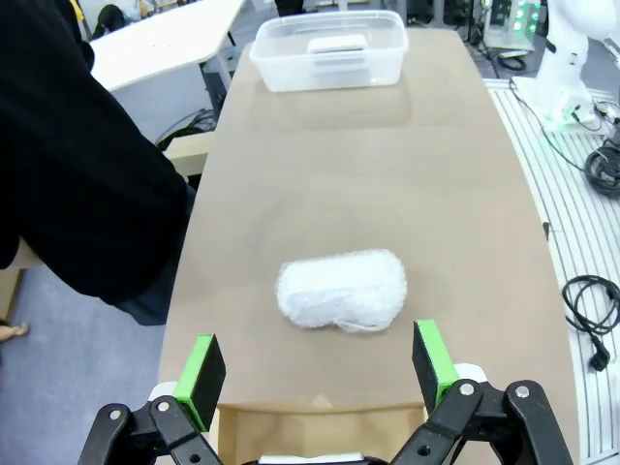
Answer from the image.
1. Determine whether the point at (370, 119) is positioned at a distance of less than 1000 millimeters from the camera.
yes
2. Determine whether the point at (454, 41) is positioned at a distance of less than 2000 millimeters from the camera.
yes
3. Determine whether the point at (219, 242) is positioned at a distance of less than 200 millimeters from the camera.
no
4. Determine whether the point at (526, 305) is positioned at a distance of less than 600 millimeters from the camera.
yes
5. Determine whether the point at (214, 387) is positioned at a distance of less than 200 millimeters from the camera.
yes
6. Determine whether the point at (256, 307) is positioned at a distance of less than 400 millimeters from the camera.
no
